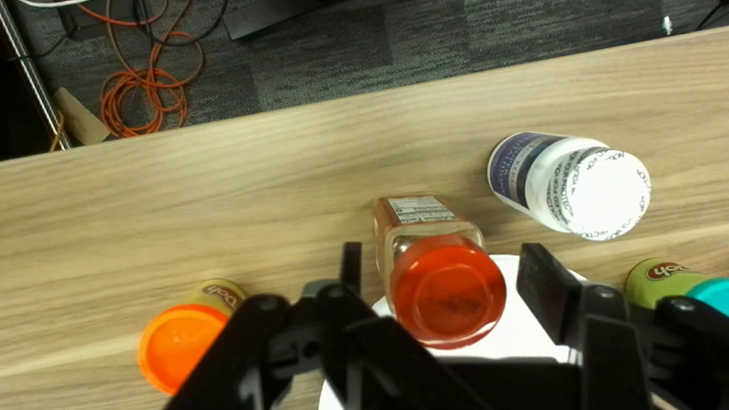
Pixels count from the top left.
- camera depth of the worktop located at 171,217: 25.0 cm.
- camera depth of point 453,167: 25.5 cm.
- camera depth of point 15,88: 111.3 cm.
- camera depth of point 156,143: 24.0 cm.
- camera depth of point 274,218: 25.5 cm.
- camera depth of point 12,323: 25.9 cm.
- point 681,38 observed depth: 24.6 cm.
